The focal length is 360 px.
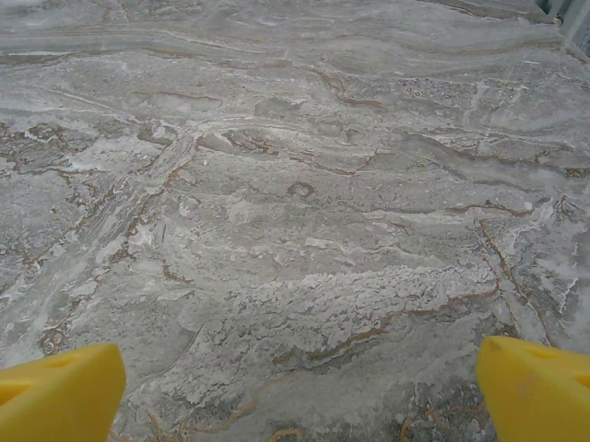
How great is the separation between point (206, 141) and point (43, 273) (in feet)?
0.38

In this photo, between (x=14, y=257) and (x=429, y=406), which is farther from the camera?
(x=14, y=257)

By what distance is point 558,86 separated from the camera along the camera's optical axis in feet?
0.87

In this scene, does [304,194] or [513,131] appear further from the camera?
[513,131]

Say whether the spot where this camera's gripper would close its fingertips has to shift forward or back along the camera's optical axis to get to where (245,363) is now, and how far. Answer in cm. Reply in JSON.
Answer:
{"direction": "forward", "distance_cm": 5.3}

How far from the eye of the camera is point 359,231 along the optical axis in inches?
7.31

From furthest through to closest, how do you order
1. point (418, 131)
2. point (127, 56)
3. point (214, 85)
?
point (127, 56) > point (214, 85) > point (418, 131)

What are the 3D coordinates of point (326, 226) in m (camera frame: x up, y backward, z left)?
(-0.003, -0.187, -0.016)

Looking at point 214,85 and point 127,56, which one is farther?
point 127,56

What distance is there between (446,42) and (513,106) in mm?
92

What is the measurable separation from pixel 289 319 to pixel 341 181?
0.09 m

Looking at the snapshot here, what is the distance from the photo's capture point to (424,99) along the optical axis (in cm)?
25.4

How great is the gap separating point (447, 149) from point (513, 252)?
7.6 cm

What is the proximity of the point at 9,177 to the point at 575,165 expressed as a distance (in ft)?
1.11

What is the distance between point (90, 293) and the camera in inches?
6.51

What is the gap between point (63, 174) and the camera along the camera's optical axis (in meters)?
0.21

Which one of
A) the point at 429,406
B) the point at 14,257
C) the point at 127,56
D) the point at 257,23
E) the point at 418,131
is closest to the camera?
the point at 429,406

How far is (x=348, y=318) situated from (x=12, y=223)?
18.2 cm

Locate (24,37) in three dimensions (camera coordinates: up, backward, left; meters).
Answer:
(0.160, -0.310, 0.237)

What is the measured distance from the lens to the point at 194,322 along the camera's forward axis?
15.7 centimetres

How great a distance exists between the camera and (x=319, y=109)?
0.811ft

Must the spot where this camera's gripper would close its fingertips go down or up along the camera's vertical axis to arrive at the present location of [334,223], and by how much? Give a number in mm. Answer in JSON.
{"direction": "up", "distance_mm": 34}

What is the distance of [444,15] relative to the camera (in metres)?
0.33

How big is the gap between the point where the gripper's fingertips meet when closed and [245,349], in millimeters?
63

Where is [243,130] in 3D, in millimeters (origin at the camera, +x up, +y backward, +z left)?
(59, -234, 34)

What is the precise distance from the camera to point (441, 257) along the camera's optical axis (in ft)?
0.58

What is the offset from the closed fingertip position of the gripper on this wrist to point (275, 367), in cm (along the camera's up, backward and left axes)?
(-2.4, -5.2, 1.0)
